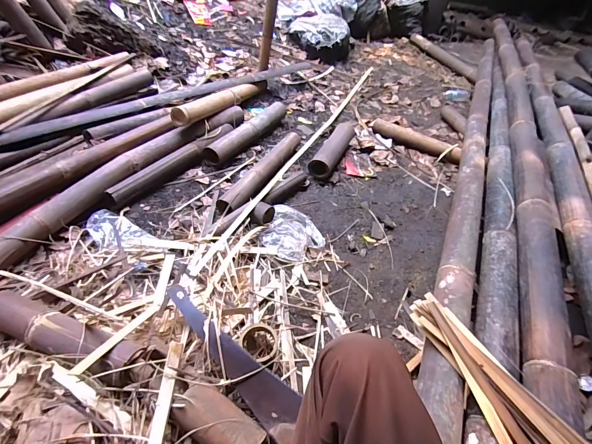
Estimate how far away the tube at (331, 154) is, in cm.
131.3
